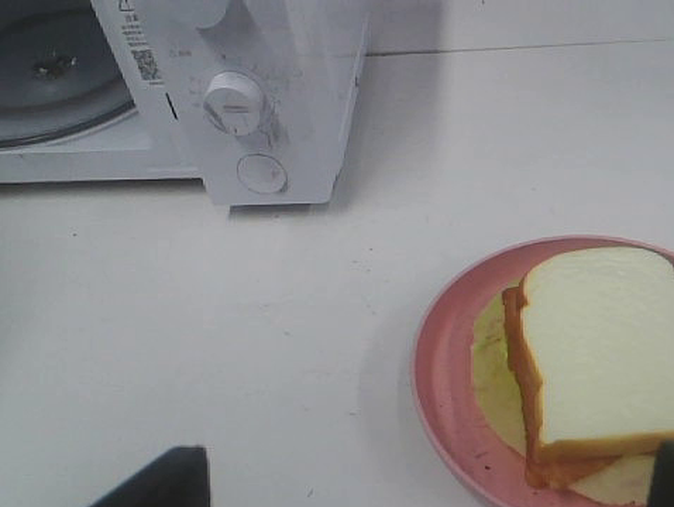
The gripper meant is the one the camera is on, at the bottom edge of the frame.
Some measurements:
Approach-axis distance from fingertips to the round button at [261, 173], please.
Still 41.3 centimeters.
What direction, left or right, puts the gripper in line with the microwave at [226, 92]?
Should be left.
How far does the pink plate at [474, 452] sit to either side of the jaws?
3.1 centimeters right to line up with the pink plate.
Vertically, in the tool's frame, how far is it from the tool tip's line to the microwave?
Nudge it 4.2 centimeters up.
How much farther forward along the tool axis is the microwave than the fingertips?
36.6 centimeters more.
How far should the end effector advance along its axis to be level with the pink plate?
About 24.1 centimeters along the axis.
